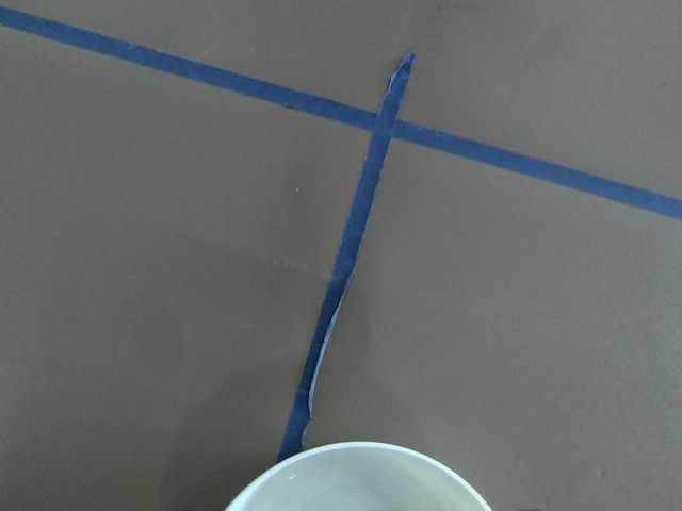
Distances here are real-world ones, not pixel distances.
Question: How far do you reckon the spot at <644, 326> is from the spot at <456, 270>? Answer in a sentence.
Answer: I'd say 9.6 centimeters.

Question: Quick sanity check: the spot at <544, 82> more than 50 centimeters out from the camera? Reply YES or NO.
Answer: NO

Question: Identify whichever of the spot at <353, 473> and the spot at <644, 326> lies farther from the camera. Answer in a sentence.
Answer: My answer is the spot at <644, 326>.

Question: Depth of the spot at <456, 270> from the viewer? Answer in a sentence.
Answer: Its depth is about 24.3 centimeters.

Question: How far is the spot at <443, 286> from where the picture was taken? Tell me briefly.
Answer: Looks like 24.1 centimeters.

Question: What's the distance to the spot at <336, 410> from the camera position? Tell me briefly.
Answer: Somewhere near 23.2 centimeters.

